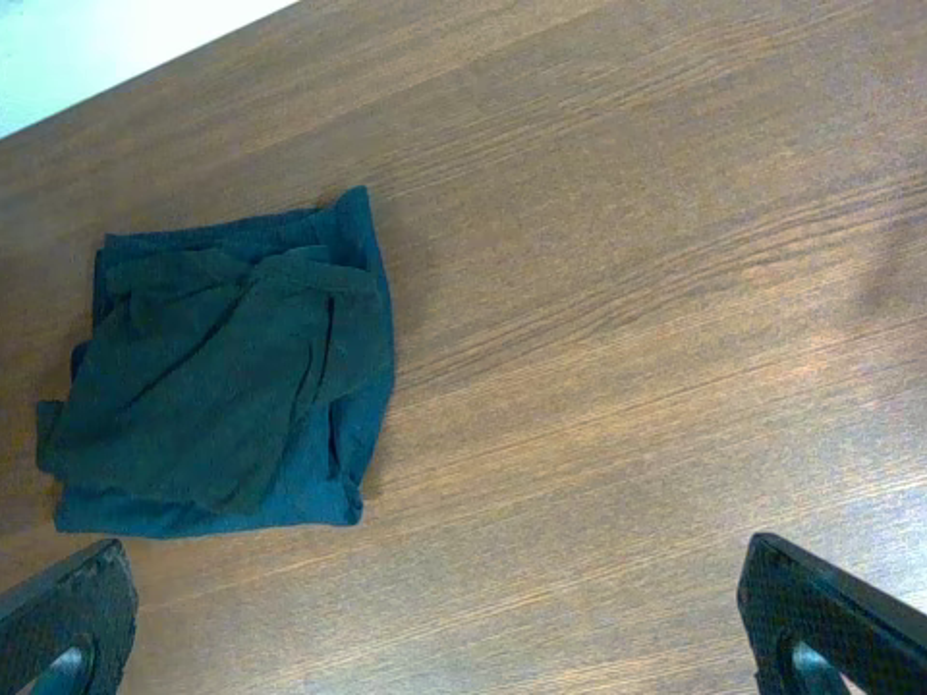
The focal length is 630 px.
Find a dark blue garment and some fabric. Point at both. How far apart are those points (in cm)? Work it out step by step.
Dark blue garment: pixel (331, 234), depth ≈ 52.0 cm
Fabric: pixel (205, 437), depth ≈ 44.2 cm
Gap in the image plane ≈ 17.4 cm
Depth gap = 52.0 − 44.2 = 7.8 cm
Straight-line distance = √(gap in the image plane² + depth gap²) = √(17.4² + 7.8²) = 19.1 cm
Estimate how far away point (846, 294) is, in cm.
44.6
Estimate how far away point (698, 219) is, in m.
0.482
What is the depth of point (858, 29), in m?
0.486
